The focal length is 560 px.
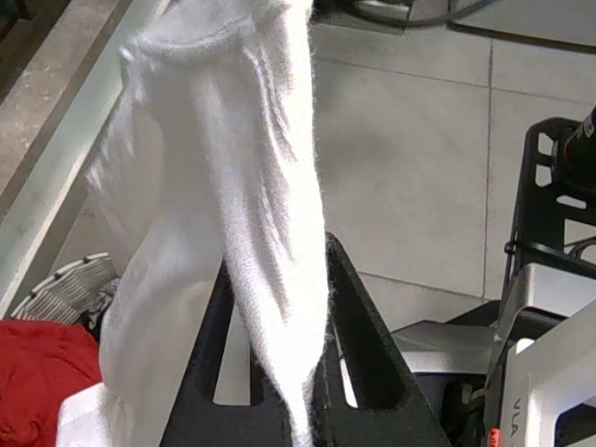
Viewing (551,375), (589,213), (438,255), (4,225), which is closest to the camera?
(551,375)

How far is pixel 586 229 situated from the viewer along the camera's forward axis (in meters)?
0.656

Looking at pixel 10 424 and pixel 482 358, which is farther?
pixel 482 358

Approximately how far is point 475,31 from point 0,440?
1.492m

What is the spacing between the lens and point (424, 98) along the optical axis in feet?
4.719

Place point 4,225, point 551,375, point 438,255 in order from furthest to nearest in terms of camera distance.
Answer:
1. point 438,255
2. point 4,225
3. point 551,375

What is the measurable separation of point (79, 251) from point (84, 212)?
0.107 m

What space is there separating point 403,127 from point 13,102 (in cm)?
85.9

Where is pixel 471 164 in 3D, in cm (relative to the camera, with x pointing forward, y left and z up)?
(133.1, -38.7, 13.0)

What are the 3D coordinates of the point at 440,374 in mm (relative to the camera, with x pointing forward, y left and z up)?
(790, -195, -210)

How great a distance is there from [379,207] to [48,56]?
72.9cm

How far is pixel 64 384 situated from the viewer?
599 millimetres

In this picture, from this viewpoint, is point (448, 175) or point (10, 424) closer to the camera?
point (10, 424)

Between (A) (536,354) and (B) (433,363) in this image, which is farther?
(B) (433,363)

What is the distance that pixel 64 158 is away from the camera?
3.410ft

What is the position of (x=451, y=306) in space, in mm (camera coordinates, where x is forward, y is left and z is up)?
(1120, -295, -162)

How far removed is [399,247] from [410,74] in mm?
522

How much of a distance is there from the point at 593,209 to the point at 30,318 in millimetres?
678

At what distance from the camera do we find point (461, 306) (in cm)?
112.2

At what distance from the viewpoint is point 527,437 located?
473mm

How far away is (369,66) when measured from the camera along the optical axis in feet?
4.883

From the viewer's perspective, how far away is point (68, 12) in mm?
1105

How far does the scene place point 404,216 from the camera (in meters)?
1.235
